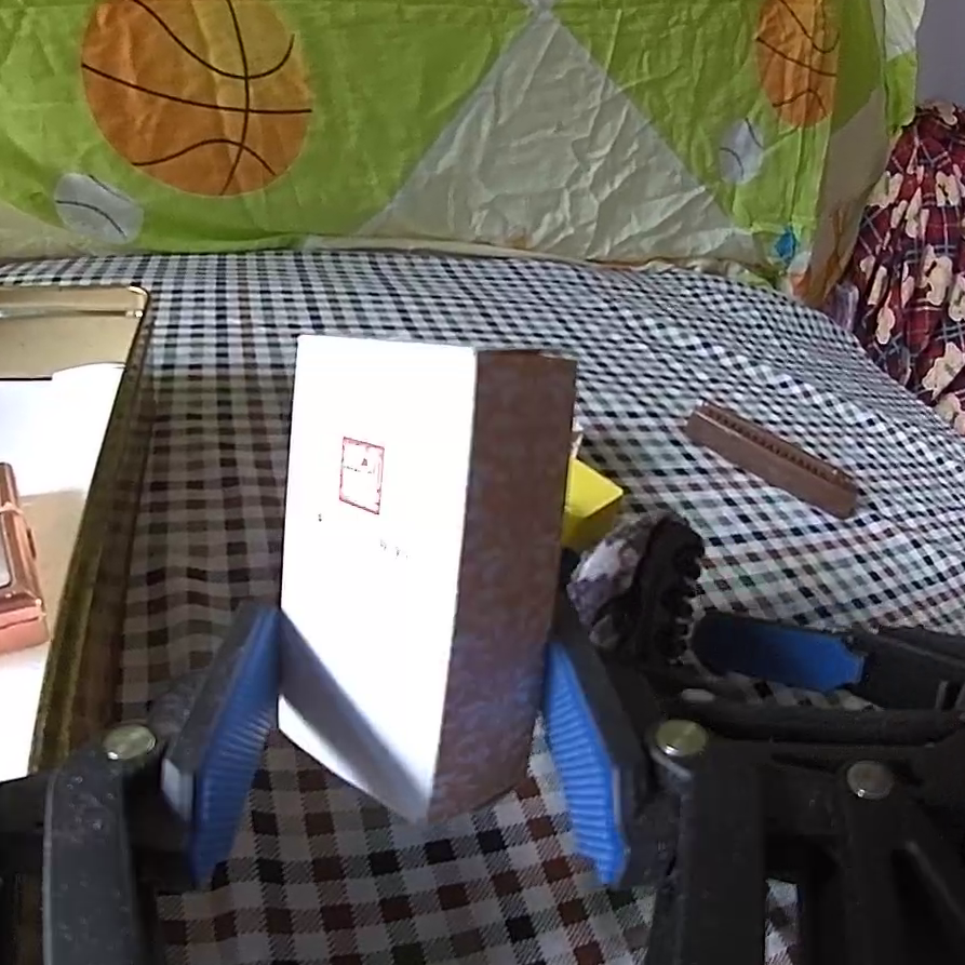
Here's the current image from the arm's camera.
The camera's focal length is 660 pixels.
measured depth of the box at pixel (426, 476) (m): 0.088
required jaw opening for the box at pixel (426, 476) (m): 0.045
